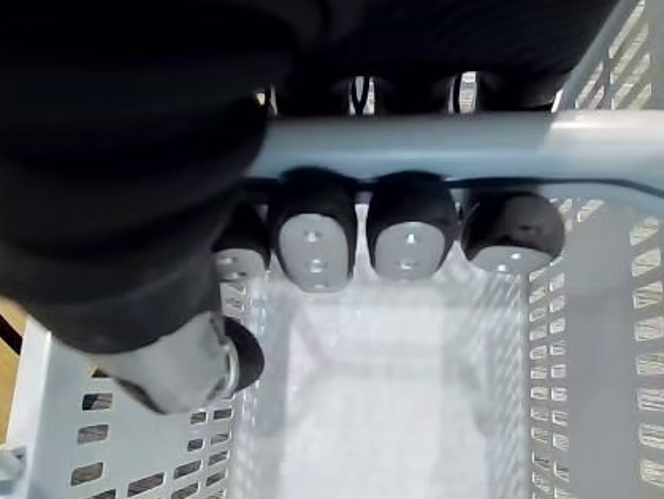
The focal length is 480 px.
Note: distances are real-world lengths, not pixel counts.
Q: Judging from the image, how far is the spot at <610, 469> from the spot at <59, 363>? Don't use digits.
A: twenty-three centimetres
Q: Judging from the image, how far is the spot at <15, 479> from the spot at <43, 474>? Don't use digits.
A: one centimetre
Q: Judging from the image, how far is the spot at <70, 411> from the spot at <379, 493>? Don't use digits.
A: twenty-three centimetres
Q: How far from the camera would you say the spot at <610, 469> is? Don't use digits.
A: twenty centimetres
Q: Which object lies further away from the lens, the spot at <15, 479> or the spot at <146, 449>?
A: the spot at <146, 449>
